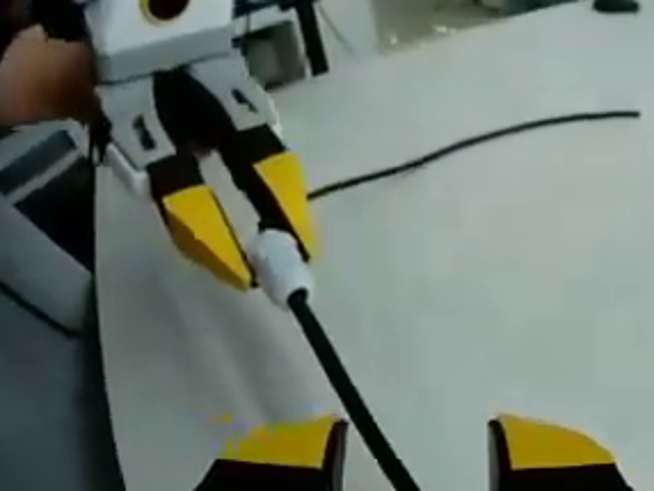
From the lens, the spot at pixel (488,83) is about 548 mm away.
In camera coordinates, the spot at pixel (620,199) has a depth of 315 mm.
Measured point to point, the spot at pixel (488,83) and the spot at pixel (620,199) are 289 mm apart.
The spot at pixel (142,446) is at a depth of 246 mm.
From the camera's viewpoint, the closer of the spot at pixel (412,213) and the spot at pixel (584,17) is the spot at pixel (412,213).
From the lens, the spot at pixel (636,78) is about 480 mm away.
